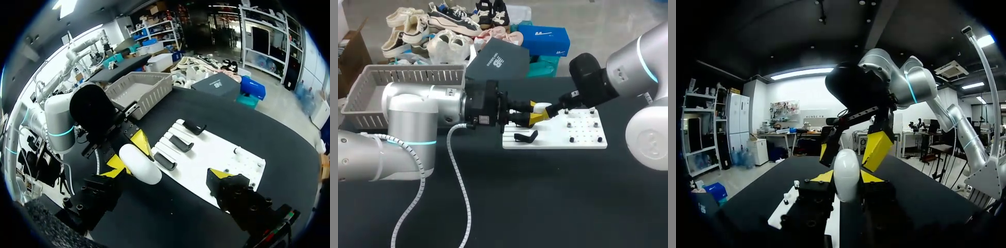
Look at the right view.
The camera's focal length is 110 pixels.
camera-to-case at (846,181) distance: 9cm
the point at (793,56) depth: 246cm
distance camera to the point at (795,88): 299cm
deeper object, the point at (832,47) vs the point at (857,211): the point at (832,47)
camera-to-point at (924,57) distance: 248cm
